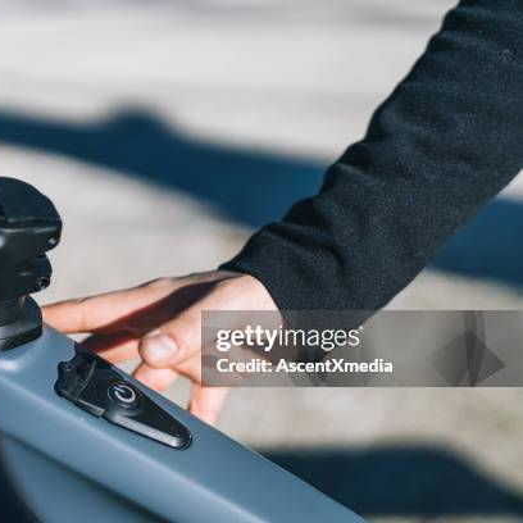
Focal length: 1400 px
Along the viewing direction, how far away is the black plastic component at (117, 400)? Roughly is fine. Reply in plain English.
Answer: I'd estimate 806 mm.
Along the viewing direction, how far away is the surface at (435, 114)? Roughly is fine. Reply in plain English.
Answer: I'd estimate 1008 mm.
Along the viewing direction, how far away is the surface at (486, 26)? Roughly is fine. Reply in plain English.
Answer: I'd estimate 1003 mm.
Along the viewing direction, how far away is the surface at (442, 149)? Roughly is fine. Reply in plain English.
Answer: I'd estimate 1004 mm.
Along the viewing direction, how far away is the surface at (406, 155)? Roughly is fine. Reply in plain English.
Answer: I'd estimate 1005 mm.
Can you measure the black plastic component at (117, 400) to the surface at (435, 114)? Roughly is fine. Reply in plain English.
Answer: I get 357 mm.
